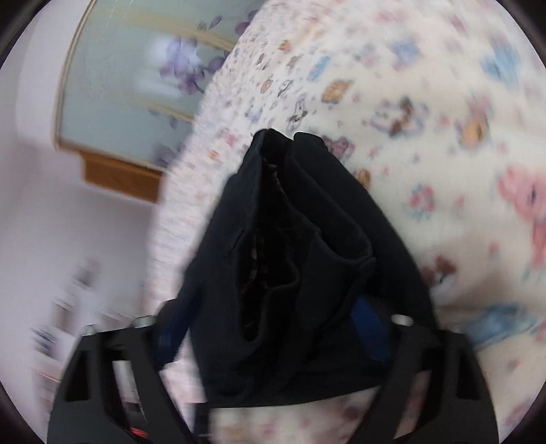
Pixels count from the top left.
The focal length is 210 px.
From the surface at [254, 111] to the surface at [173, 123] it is 2.04 metres.
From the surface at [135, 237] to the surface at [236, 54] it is 2.83 metres.
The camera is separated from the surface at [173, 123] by 1.86 metres.
